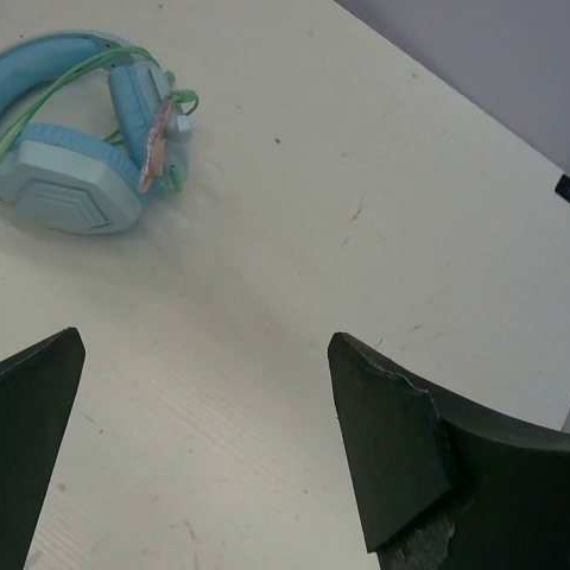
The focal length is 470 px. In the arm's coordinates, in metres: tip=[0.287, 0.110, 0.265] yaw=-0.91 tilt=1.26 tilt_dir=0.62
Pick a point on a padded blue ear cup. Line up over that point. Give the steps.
Padded blue ear cup: at (64, 137)
Spot straight below the gripper: (171, 422)
Offset right in the image ≈ -0.091 m
Offset up in the image ≈ 0.185 m
Image right, in the arm's axes = (cos(yaw), sin(yaw)) = (cos(-0.91), sin(-0.91)) = (0.614, -0.790)
Image up, in the arm's axes = (-sin(yaw), cos(yaw)) = (0.790, 0.614)
Move = offset right * image right + offset up * image up = -0.091 * (0.614, -0.790) + 0.185 * (0.790, 0.614) = (0.090, 0.185) m
New position = tip + move = (0.287, 0.110) + (0.090, 0.185) = (0.377, 0.295) m
Length of the move = sqrt(0.090^2 + 0.185^2) = 0.206 m
Already lined up (within 0.02 m)? 0.206 >= 0.02, so no
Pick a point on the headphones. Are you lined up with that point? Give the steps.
Headphones: at (67, 178)
Spot straight below the gripper: (171, 422)
Offset right in the image ≈ -0.086 m
Offset up in the image ≈ 0.155 m
Image right, in the arm's axes = (cos(yaw), sin(yaw)) = (cos(-0.91), sin(-0.91)) = (0.614, -0.790)
Image up, in the arm's axes = (-sin(yaw), cos(yaw)) = (0.790, 0.614)
Move = offset right * image right + offset up * image up = -0.086 * (0.614, -0.790) + 0.155 * (0.790, 0.614) = (0.070, 0.163) m
New position = tip + move = (0.287, 0.110) + (0.070, 0.163) = (0.357, 0.273) m
Length of the move = sqrt(0.070^2 + 0.163^2) = 0.177 m
Lined up (within 0.02 m)? 0.177 >= 0.02, so no
